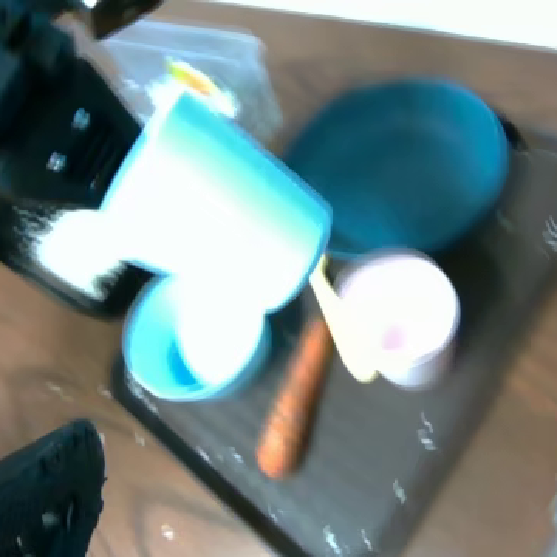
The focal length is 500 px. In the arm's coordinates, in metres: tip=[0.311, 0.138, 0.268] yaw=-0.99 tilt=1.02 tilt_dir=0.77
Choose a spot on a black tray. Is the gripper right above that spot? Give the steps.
Black tray: pixel (344, 509)
Where the gripper would land: (455, 551)
Offset right in the image ≈ -0.072 m
Offset up in the image ≈ 0.027 m
Image right, in the arm's axes = (cos(yaw), sin(yaw)) = (cos(-0.99), sin(-0.99)) = (0.549, -0.836)
Image up, in the arm's axes = (-sin(yaw), cos(yaw)) = (0.836, 0.549)
Move = offset right * image right + offset up * image up = -0.072 * (0.549, -0.836) + 0.027 * (0.836, 0.549) = (-0.017, 0.075) m
New position = tip + move = (0.311, 0.138) + (-0.017, 0.075) = (0.294, 0.213) m
Distance to move = sqrt((-0.017)^2 + 0.075^2) = 0.077 m
Lined up (within 0.02 m)? 0.077 >= 0.02, so no
